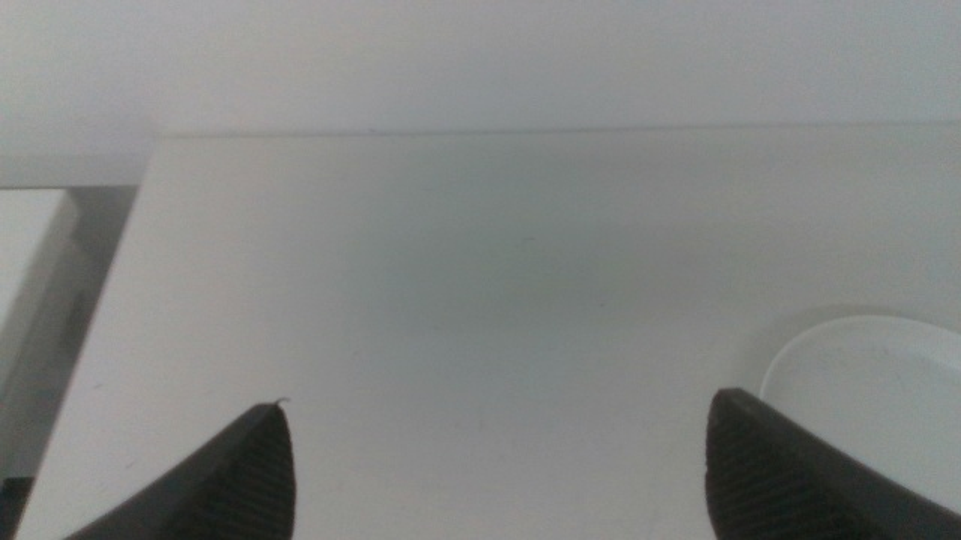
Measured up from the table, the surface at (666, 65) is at 5.9cm.
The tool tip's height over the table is 25.5cm.
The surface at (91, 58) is 7.8cm above the table.
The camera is 36.5cm above the table.
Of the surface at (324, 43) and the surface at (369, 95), the surface at (324, 43) is higher.
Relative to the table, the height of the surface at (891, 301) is 0.0cm.
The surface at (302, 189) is 0.0cm above the table.
